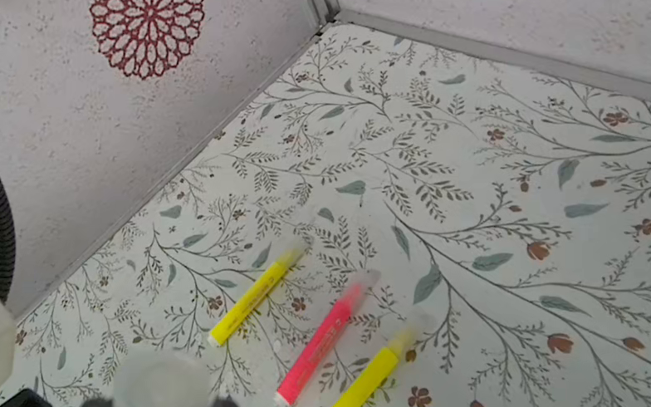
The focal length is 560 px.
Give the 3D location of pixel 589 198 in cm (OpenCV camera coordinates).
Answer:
(20.5, -1.0, 54.8)

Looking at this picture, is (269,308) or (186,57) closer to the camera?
(269,308)

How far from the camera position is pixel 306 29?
0.887 metres

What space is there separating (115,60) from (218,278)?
303mm

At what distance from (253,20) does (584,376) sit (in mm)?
562

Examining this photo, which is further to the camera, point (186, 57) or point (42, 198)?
point (186, 57)

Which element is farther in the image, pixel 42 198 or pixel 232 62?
pixel 232 62

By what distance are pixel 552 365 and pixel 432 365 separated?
7.9 centimetres

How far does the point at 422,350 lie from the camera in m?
0.508

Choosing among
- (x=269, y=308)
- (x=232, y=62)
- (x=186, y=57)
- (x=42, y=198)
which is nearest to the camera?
(x=269, y=308)

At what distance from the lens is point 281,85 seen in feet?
2.524

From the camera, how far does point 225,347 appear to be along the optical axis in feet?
1.824

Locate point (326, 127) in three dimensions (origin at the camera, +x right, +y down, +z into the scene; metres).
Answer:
(-0.004, -0.087, 0.693)

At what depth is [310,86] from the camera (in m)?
0.748

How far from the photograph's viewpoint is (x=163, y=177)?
0.811 meters

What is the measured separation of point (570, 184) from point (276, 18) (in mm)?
457

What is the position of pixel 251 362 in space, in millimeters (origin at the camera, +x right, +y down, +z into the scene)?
(-74, 135, 540)

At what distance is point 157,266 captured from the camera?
643 millimetres

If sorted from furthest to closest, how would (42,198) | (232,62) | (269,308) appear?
(232,62), (42,198), (269,308)

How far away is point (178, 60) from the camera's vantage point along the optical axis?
2.454ft

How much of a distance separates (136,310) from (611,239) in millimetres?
438

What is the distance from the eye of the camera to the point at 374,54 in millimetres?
747

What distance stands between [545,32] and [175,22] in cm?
42.9
